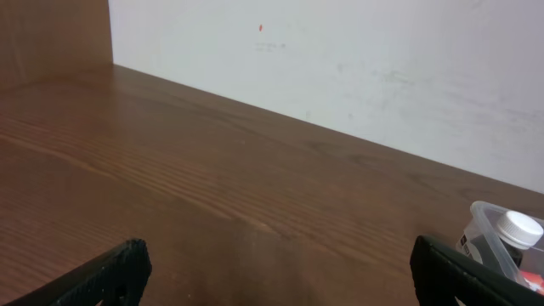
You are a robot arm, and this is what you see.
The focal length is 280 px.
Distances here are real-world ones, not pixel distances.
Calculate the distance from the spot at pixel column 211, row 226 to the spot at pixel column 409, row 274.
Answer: About 0.236 meters.
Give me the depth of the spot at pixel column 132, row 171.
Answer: About 0.366 meters.
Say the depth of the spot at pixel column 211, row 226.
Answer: About 0.316 meters.
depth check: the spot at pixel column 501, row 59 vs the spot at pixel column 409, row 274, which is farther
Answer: The spot at pixel column 501, row 59.
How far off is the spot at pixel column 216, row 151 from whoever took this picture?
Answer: About 0.449 meters.
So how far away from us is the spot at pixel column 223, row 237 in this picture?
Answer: About 0.307 meters.
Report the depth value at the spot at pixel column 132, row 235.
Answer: About 0.284 meters.
